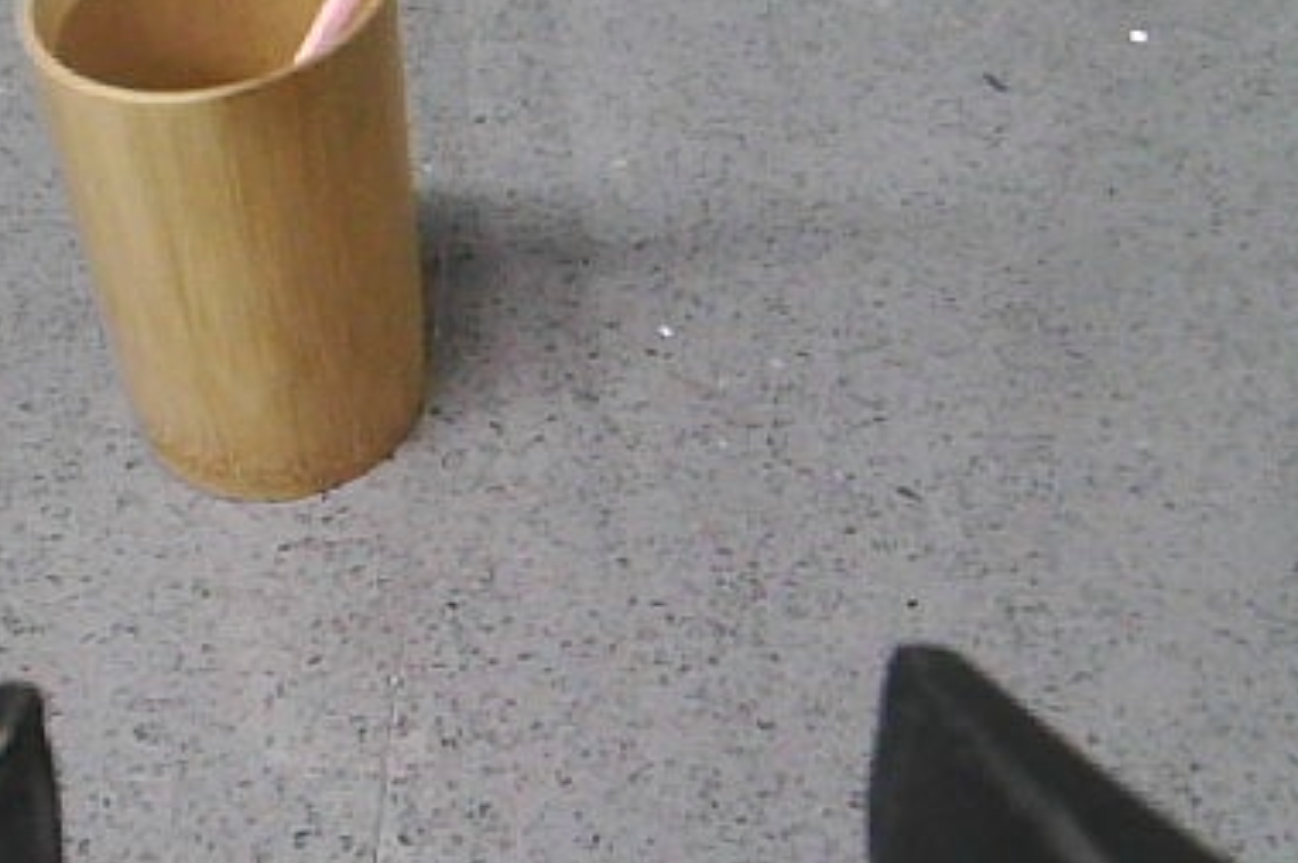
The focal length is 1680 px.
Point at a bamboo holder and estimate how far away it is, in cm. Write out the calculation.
Position in the image: (238, 179)
Opposite edges: (83, 237), (406, 145)
Size in the image = √((406 − 83)² + (237 − 145)²) = 336 px
True size ≈ 7.4 cm
Distance = focal length × true size / size in the image = 1680 × 7.4 / 336 = 37.0 cm
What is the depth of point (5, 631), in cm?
40.3
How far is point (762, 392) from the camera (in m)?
0.448
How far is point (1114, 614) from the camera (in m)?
0.393
